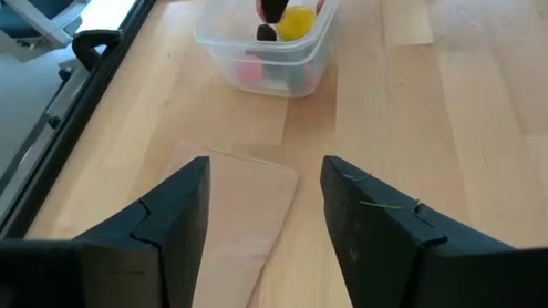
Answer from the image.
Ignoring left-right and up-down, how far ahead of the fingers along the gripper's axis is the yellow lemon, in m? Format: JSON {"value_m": 0.27}
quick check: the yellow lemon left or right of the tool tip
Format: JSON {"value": "right"}
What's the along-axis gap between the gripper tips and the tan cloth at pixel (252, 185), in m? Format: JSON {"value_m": 0.16}
